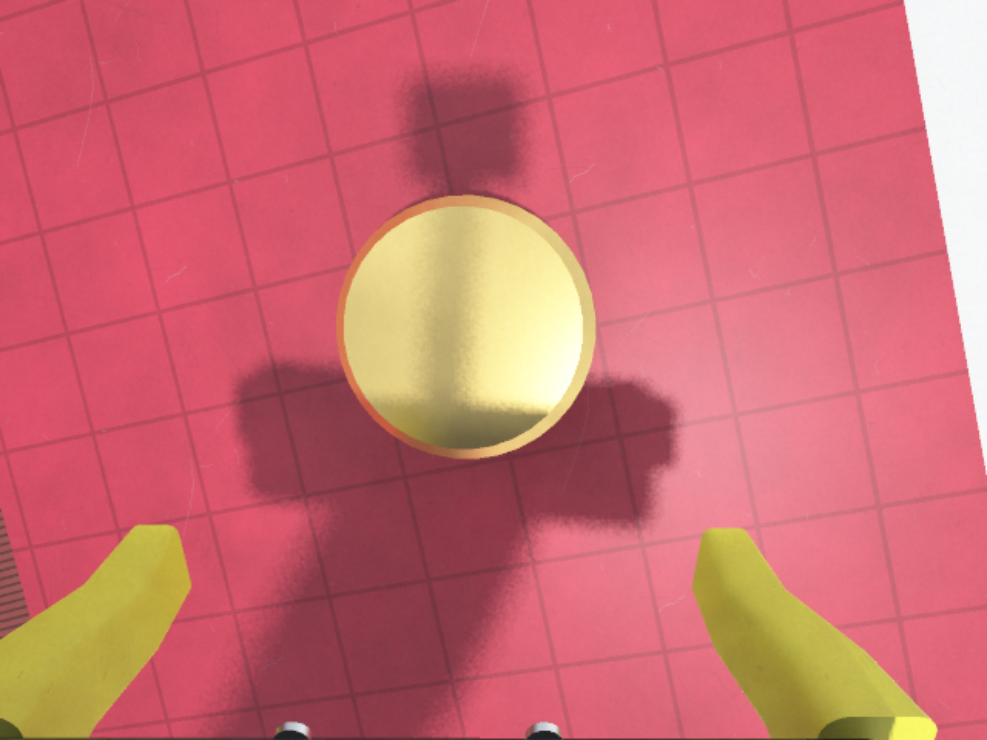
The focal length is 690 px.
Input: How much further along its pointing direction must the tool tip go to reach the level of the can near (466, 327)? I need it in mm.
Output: 88 mm
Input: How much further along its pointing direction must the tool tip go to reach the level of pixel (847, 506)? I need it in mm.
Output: 80 mm
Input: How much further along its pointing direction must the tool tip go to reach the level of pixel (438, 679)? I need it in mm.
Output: 73 mm
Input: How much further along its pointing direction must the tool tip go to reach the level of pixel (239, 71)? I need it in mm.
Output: 167 mm
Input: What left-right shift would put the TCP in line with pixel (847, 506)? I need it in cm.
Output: Right 13.5 cm
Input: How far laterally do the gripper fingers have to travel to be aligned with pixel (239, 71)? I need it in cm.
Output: Left 8.2 cm
